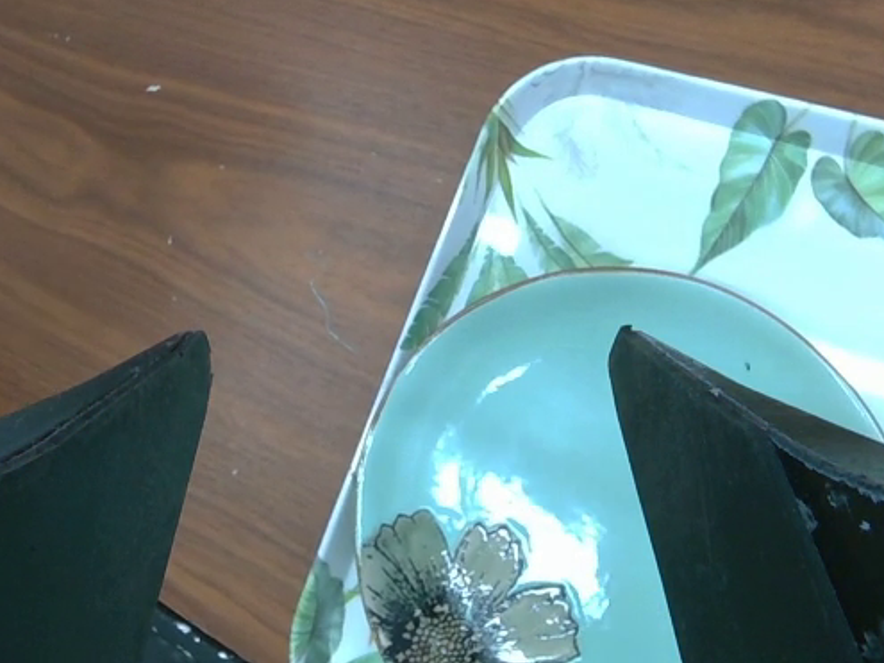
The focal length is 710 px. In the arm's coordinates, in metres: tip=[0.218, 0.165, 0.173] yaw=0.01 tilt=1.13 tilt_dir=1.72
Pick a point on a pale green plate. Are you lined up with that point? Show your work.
Pale green plate: pixel (497, 499)
Spot straight below the gripper: (513, 382)
Gap right in the picture ≈ -0.008 m
Gap up in the picture ≈ -0.046 m
Picture right, in the arm's axes = (cos(yaw), sin(yaw)) = (cos(0.01), sin(0.01)) = (1.000, 0.010)
Picture up, in the arm's axes = (-sin(yaw), cos(yaw)) = (-0.010, 1.000)
Move = gap right × picture right + gap up × picture up = -0.008 × (1.000, 0.010) + (-0.046) × (-0.010, 1.000) = (-0.008, -0.046) m
Target = tip + move = (0.218, 0.165) + (-0.008, -0.046) = (0.210, 0.119) m
Length of the move = √((-0.008)² + (-0.046)²) = 0.047 m
Lined up (within 0.02 m)? 0.047 ≥ 0.02, so no
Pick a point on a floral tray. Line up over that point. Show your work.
Floral tray: pixel (825, 213)
Spot straight below the gripper: (513, 382)
Gap right in the picture ≈ 0.124 m
Gap up in the picture ≈ 0.064 m
Picture right, in the arm's axes = (cos(yaw), sin(yaw)) = (cos(0.01), sin(0.01)) = (1.000, 0.010)
Picture up, in the arm's axes = (-sin(yaw), cos(yaw)) = (-0.010, 1.000)
Move = gap right × picture right + gap up × picture up = 0.124 × (1.000, 0.010) + 0.064 × (-0.010, 1.000) = (0.123, 0.065) m
Target = tip + move = (0.218, 0.165) + (0.123, 0.065) = (0.341, 0.230) m
Length of the move = √(0.123² + 0.065²) = 0.139 m
Lined up already (within 0.02 m)? 0.139 ≥ 0.02, so no
